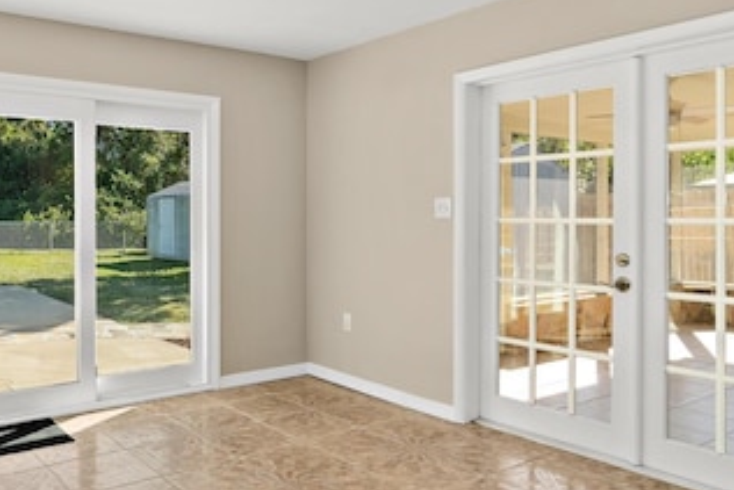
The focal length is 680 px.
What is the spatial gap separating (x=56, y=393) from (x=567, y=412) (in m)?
3.03

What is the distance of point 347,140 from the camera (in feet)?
16.7

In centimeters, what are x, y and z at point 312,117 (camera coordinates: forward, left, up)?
(537, 46, 102)

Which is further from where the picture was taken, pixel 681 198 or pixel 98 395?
pixel 98 395

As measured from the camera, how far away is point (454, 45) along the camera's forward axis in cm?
435

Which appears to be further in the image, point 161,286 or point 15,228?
point 161,286

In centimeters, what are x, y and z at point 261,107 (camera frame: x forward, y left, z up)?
(510, 83, 105)

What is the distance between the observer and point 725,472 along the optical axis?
346cm

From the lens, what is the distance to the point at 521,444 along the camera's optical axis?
4.06 metres

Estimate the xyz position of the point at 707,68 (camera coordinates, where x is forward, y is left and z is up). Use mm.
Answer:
(3451, -1509, 817)

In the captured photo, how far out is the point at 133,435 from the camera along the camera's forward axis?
382 centimetres

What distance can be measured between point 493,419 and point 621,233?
4.55ft

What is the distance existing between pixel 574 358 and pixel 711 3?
1855 millimetres

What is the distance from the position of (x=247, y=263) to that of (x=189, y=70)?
1.48 m

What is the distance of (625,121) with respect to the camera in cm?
370

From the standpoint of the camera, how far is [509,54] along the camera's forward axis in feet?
13.4

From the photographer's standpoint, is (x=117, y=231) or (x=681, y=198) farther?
(x=117, y=231)

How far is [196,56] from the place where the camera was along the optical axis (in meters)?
4.67

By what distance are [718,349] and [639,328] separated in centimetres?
33

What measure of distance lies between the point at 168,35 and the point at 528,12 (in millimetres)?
2268

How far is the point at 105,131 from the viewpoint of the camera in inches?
169
